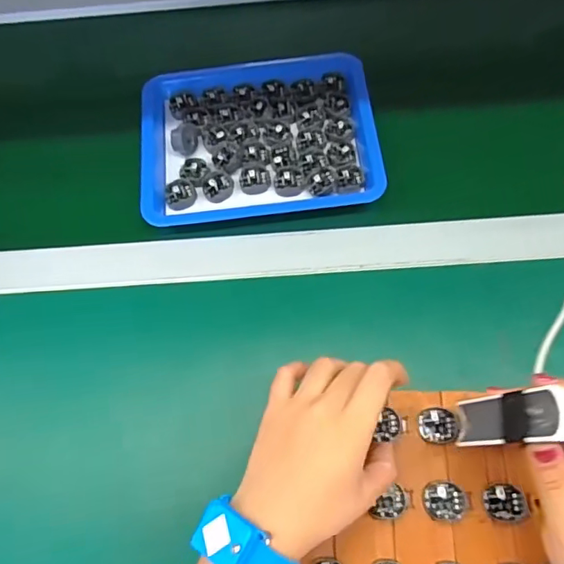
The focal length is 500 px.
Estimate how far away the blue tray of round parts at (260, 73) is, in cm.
49.1
